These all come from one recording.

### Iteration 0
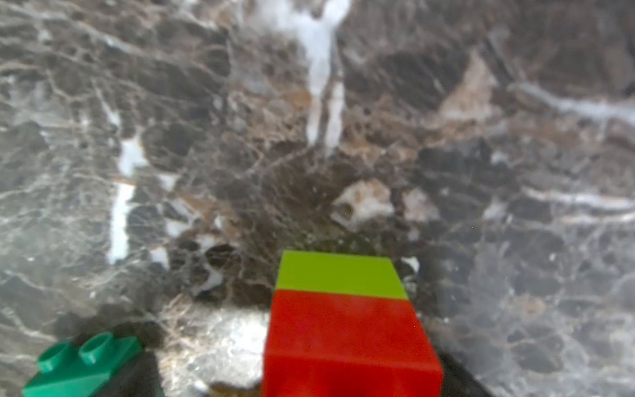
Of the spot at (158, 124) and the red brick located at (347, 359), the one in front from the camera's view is the red brick located at (347, 359).
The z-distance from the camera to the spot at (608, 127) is 8.2 centimetres.

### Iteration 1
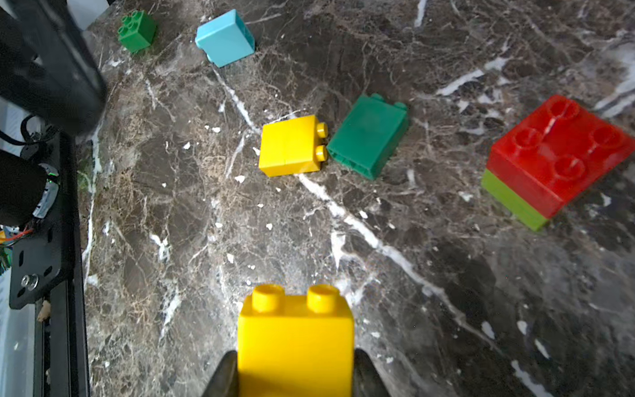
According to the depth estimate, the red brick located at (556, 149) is 12.3 centimetres from the camera.
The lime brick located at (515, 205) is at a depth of 14.7 centimetres.
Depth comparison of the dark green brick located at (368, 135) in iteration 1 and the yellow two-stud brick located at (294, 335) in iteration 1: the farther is the dark green brick.

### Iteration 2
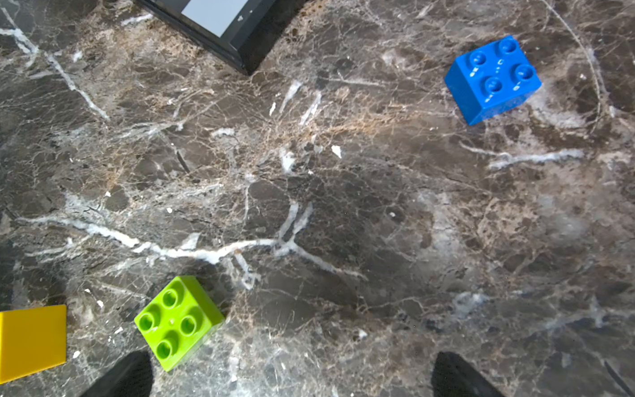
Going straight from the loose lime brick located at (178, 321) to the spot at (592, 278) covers 20.9 centimetres.
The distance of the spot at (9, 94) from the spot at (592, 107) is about 39.2 centimetres.

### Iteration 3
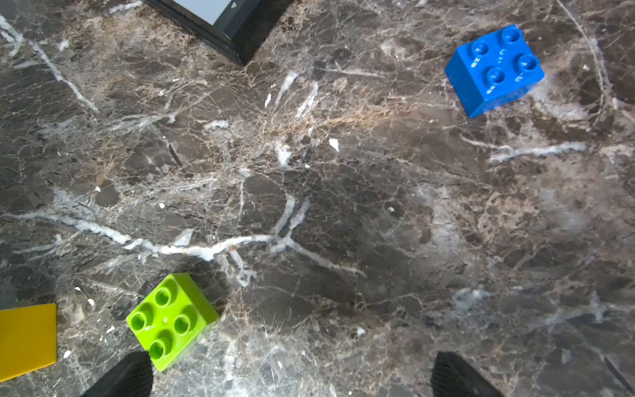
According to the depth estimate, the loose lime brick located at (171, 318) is 14.6 centimetres from the camera.

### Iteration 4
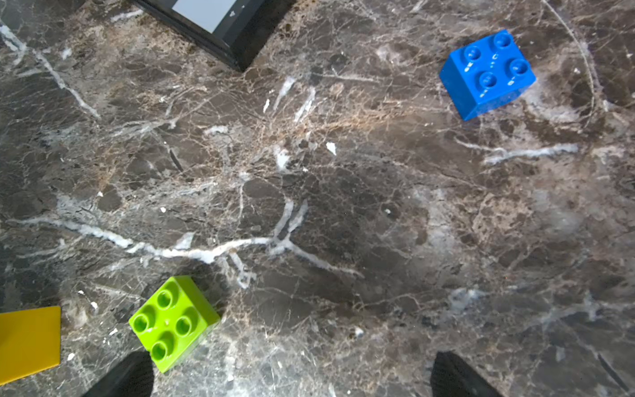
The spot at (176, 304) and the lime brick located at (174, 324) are 0.9 centimetres apart.
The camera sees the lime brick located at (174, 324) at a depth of 14.8 centimetres.
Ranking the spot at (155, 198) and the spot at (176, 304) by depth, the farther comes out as the spot at (155, 198).

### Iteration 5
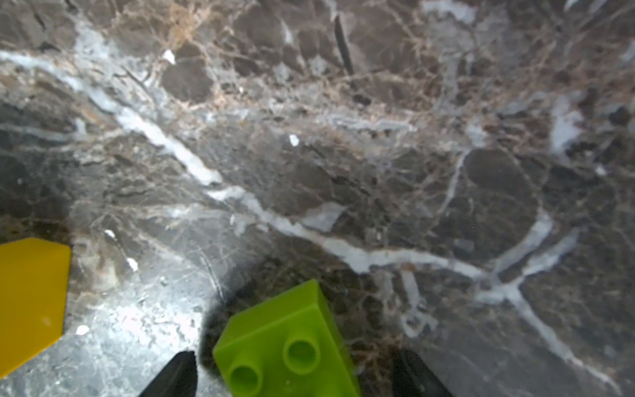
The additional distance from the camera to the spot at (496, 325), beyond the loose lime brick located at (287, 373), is 2.3 centimetres.
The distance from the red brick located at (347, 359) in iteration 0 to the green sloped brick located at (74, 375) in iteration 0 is 8.7 centimetres.
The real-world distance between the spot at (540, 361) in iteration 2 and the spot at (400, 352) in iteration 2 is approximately 6.5 centimetres.
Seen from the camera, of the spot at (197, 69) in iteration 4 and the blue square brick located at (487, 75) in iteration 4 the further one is the spot at (197, 69) in iteration 4.
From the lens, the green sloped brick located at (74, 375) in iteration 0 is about 8.5 centimetres away.
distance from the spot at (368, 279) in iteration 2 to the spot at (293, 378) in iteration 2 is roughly 6.3 centimetres
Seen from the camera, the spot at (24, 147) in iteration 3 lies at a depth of 18.9 centimetres.
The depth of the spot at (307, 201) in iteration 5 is 9.7 centimetres.
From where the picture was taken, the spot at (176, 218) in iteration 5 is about 9.6 centimetres away.
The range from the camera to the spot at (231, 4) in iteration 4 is 17.3 centimetres.
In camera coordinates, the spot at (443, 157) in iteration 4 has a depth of 18.0 centimetres.
